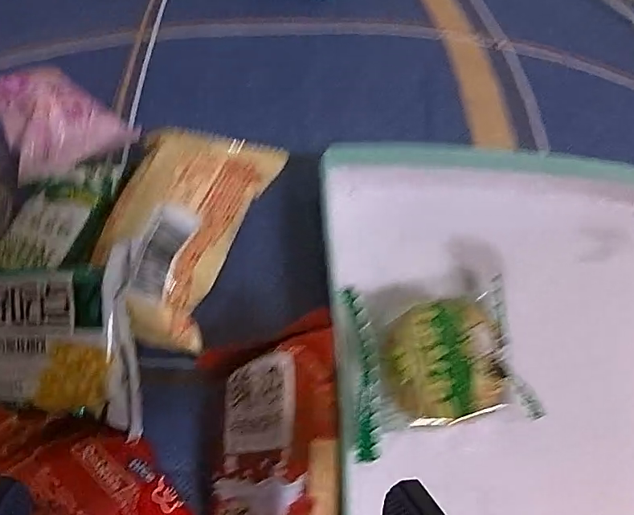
Does this frame include the pink packet? Reply YES or NO.
YES.
